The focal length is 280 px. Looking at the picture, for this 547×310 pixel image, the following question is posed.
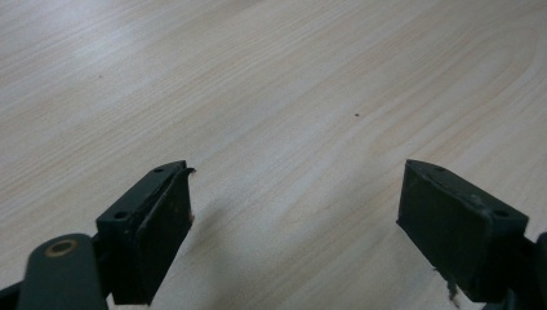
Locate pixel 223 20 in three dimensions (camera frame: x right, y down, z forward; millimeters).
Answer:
(-29, -78, 162)

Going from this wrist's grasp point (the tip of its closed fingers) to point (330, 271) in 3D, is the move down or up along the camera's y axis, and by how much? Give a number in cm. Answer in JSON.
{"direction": "down", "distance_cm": 3.7}

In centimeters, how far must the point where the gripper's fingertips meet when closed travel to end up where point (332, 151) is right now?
2.4

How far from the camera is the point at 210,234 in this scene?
11.3 cm

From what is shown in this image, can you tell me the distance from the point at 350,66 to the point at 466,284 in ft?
0.368

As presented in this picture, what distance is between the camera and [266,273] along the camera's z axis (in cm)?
10.7

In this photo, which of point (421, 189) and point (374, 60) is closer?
point (421, 189)

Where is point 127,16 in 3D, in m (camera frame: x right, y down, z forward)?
(-0.086, -0.082, 0.163)

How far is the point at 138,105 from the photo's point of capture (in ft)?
0.453

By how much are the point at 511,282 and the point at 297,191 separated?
0.239 ft

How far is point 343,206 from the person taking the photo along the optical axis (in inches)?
4.62

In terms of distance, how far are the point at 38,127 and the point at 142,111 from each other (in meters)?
0.050

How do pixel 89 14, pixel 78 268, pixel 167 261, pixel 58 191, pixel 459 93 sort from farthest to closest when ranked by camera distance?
pixel 89 14 → pixel 459 93 → pixel 58 191 → pixel 167 261 → pixel 78 268

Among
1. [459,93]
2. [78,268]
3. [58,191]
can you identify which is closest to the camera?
[78,268]

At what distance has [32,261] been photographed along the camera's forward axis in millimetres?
55

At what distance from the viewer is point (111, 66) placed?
14.8 cm

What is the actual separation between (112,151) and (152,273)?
0.080m

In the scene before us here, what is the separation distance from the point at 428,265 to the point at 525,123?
87 millimetres

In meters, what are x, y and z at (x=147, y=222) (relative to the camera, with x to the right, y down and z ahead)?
(-0.030, 0.016, 0.066)

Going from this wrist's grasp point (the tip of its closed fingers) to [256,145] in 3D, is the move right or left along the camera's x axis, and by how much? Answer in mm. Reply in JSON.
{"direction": "left", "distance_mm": 18}

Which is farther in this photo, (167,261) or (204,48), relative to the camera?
(204,48)

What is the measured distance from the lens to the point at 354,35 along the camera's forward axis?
156 mm

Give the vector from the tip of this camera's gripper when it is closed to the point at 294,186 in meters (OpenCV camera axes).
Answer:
(0.000, 0.006, 0.007)

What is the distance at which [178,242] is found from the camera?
8.4 centimetres

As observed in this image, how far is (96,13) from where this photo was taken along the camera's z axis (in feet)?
0.538

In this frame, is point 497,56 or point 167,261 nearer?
point 167,261

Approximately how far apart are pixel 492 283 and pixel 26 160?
0.176 m
